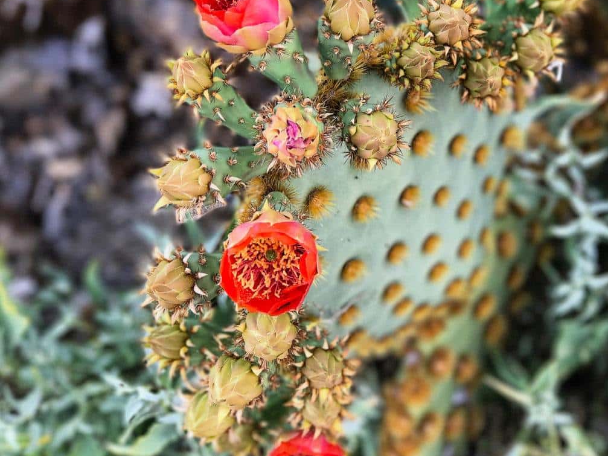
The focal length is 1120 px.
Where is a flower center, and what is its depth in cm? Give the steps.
Pixel: (267, 267)
Opposite edges: (232, 271), (298, 263)
Size in pixels = √((298 - 232)² + (271 - 263)²) = 66 px
Actual size ≈ 3.2 cm
Distance = focal length · actual size / size in pixels = 1120 · 3.2 / 66 = 54.3 cm
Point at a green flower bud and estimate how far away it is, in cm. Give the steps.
Pixel: (181, 182)
Opposite edges: (153, 206), (206, 171)
Size in pixels = √((206 - 153)² + (206 - 171)²) = 64 px
Actual size ≈ 3.1 cm
Distance = focal length · actual size / size in pixels = 1120 · 3.1 / 64 = 54.2 cm
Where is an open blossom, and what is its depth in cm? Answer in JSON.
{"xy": [242, 1], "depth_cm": 54.4}
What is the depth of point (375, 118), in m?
0.568
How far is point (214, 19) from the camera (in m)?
0.545
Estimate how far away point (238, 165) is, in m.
0.577
